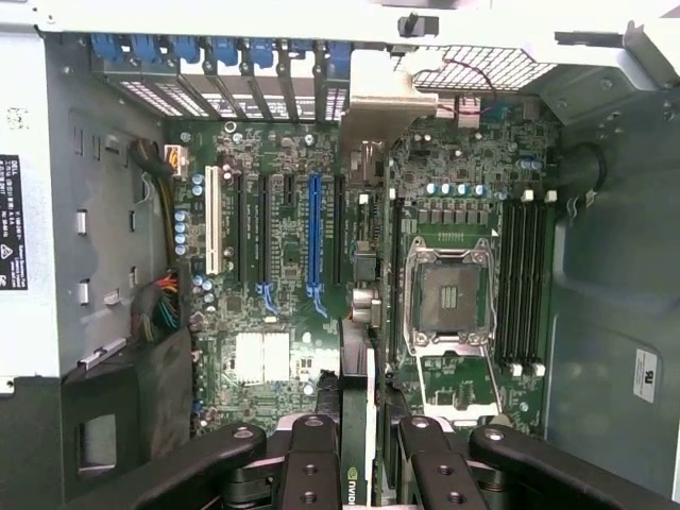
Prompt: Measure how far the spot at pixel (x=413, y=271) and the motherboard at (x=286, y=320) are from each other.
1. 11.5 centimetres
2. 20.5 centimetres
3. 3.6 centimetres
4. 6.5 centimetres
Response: 1.

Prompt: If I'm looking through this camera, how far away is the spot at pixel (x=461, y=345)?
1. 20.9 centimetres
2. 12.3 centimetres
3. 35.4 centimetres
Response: 3.

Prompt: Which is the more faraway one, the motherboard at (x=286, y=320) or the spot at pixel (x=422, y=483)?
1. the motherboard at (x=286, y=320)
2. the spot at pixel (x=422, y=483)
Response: 1.

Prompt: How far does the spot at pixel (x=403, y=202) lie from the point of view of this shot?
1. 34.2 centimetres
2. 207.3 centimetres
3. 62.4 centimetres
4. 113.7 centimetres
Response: 1.

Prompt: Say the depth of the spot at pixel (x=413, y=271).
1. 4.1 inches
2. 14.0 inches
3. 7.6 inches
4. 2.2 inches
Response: 2.

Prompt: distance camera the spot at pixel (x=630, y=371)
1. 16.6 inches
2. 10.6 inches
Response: 2.

